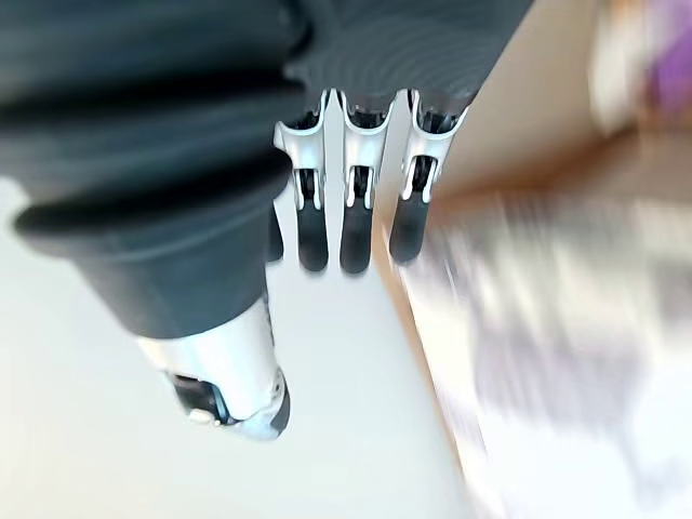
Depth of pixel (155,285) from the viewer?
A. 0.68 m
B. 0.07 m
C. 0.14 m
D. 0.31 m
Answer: B. 0.07 m
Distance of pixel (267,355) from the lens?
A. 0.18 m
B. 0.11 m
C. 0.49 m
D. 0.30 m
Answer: B. 0.11 m
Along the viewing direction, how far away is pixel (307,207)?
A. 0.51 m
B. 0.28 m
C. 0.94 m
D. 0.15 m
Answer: D. 0.15 m
